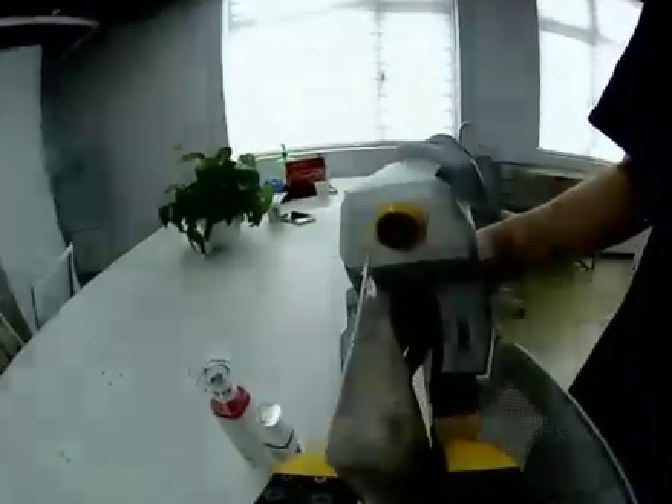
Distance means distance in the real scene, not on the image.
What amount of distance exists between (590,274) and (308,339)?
103.84 inches

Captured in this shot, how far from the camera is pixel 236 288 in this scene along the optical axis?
80.9 centimetres

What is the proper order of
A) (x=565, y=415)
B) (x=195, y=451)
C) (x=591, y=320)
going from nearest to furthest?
(x=565, y=415) → (x=195, y=451) → (x=591, y=320)

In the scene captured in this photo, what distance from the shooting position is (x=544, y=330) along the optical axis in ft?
5.259

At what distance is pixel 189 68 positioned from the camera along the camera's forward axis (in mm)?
2194

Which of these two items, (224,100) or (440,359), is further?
(224,100)

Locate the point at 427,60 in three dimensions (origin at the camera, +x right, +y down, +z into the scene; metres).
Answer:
(0.624, -1.478, 2.080)

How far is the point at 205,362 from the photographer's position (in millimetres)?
552

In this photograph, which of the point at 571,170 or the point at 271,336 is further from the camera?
the point at 571,170

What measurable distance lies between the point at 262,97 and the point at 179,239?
5.135 ft

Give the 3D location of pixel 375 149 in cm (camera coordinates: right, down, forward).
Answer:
(28.5, -79.3, 239.4)

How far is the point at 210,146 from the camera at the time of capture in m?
2.454

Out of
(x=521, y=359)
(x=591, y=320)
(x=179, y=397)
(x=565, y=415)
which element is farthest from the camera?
(x=591, y=320)

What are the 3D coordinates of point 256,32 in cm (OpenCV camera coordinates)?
(-69.7, -175.2, 209.9)

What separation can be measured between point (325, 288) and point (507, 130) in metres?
2.172

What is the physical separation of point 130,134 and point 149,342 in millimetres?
2658

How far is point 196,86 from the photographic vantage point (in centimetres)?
225.8

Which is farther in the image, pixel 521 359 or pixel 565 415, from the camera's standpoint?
pixel 521 359

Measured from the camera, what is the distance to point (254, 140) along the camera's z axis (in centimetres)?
247.4

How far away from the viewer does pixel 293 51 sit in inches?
84.73

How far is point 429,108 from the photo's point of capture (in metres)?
2.239

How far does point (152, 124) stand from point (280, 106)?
118.9 centimetres

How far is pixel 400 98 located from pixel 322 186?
1.190 m
